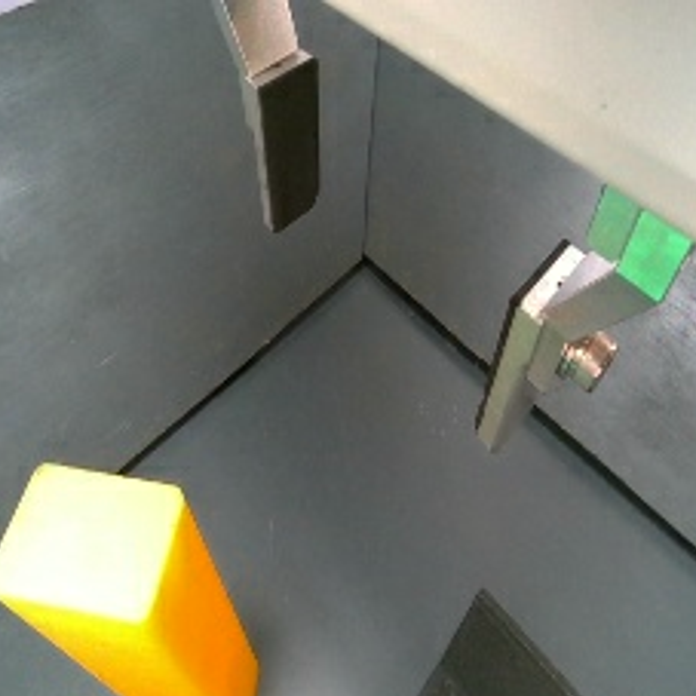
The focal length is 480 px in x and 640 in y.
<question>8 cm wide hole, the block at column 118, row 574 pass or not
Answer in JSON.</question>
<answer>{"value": true}</answer>
